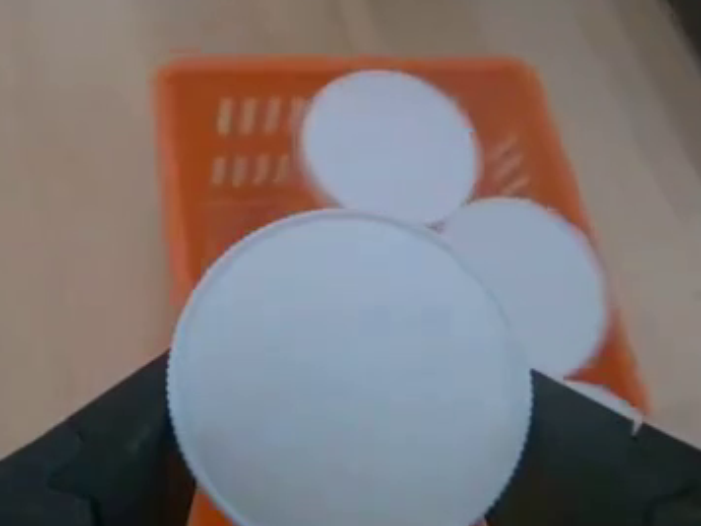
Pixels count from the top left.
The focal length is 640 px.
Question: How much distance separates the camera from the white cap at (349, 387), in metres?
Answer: 0.083m

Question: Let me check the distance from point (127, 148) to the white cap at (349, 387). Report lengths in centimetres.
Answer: 15.8cm

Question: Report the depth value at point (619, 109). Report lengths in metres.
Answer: 0.280m

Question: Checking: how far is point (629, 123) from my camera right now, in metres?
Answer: 0.278m

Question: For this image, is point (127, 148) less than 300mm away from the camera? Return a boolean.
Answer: true

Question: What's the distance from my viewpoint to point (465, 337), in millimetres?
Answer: 86mm

